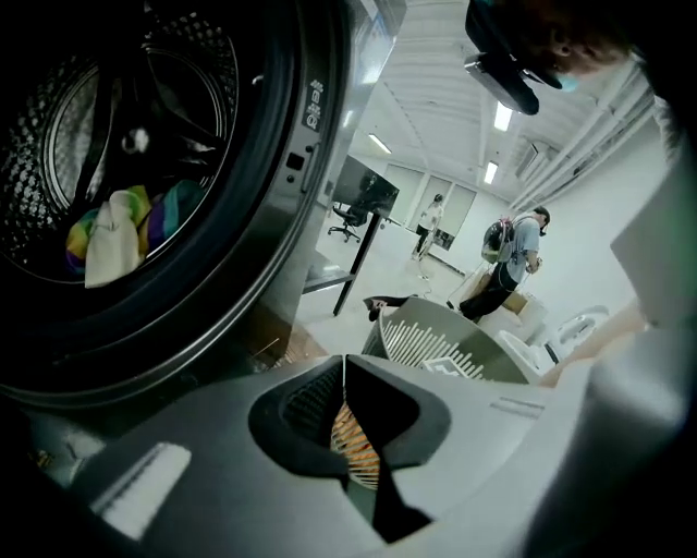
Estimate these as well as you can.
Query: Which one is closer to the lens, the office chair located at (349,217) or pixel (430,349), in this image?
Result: pixel (430,349)
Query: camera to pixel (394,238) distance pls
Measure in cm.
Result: 297.8
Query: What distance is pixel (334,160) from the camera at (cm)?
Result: 18.6
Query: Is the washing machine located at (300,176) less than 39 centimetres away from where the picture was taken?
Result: yep
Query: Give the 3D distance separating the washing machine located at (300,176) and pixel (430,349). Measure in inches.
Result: 17.7
